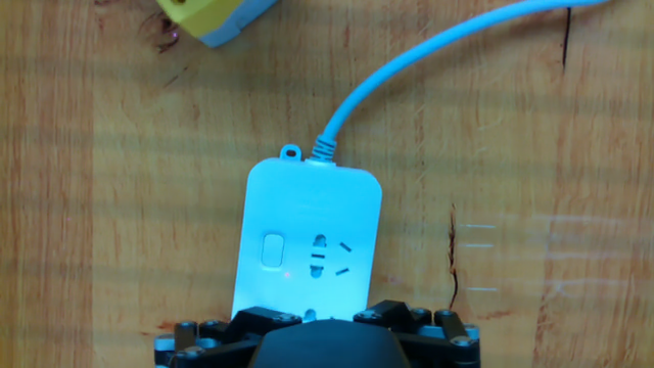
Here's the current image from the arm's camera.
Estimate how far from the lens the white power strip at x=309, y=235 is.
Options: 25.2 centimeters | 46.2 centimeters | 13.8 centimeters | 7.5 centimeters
25.2 centimeters
